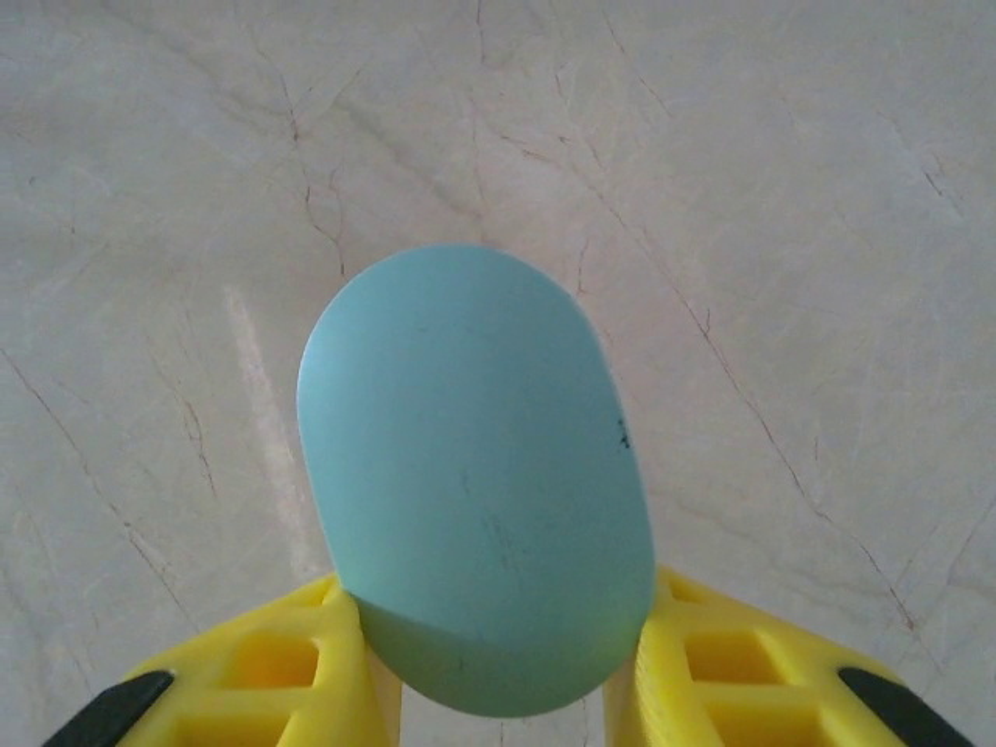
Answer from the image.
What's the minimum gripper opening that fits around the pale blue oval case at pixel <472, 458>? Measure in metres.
0.039 metres.
